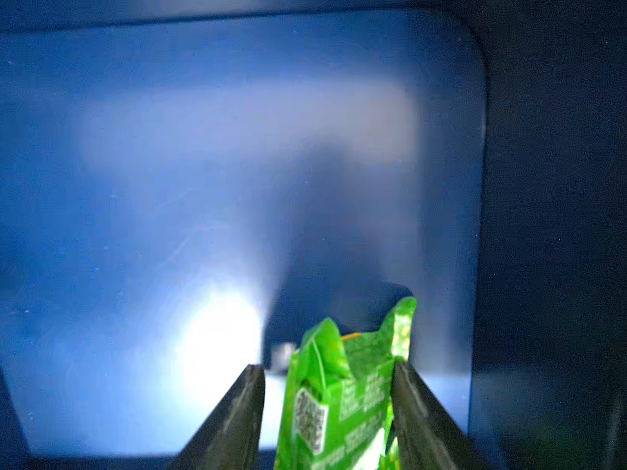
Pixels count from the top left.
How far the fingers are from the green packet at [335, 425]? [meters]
About 0.020 meters.
